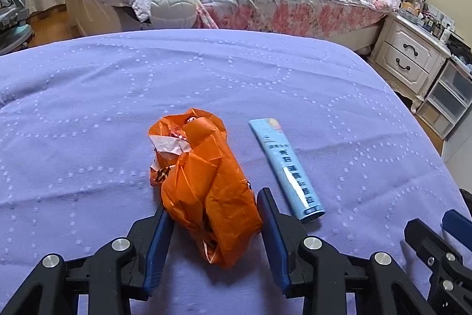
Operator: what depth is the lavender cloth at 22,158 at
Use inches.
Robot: 5.5 inches
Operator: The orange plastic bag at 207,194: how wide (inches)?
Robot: 1.4 inches
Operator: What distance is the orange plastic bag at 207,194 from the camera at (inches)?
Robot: 3.8 inches
